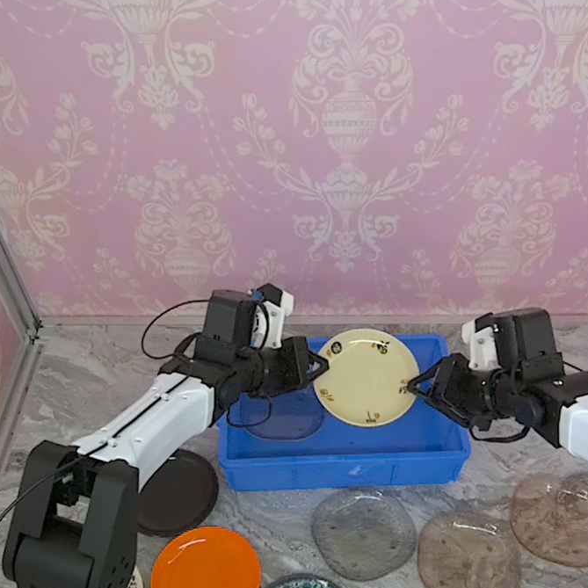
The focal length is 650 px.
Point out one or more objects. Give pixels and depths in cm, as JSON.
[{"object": "pink glass plate", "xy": [556, 520], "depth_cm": 97.6}, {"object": "brown glass plate", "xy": [469, 559], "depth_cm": 93.6}, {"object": "grey glass plate", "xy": [364, 533], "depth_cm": 96.1}, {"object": "orange round plate", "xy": [215, 584], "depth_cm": 89.6}]
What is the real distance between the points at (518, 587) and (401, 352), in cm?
36.2
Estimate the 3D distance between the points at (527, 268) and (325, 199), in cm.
39.8
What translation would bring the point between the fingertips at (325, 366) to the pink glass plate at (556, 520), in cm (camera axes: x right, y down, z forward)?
34.6, 23.0, 3.4
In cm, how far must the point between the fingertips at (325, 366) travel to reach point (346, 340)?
4.9
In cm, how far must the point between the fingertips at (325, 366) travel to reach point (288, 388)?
10.8
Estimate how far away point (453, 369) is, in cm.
81.6
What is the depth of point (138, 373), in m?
1.16
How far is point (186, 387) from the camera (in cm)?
68.5
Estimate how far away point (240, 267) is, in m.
1.18
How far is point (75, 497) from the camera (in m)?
0.57
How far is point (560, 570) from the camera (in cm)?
92.3
